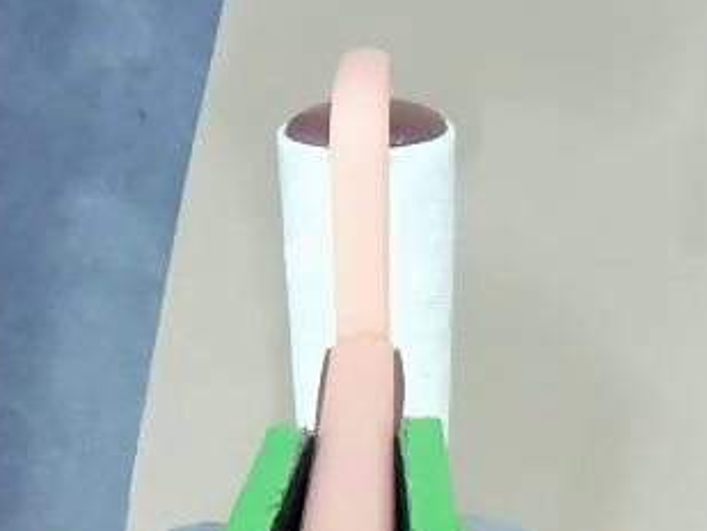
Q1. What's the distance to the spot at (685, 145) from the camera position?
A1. 35.8 cm

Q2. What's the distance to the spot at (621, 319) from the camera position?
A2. 38.3 cm

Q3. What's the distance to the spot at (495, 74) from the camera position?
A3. 36.0 cm

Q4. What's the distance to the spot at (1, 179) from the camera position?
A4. 136.6 cm

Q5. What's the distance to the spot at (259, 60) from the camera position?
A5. 37.0 cm

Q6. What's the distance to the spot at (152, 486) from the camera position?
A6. 43.8 cm

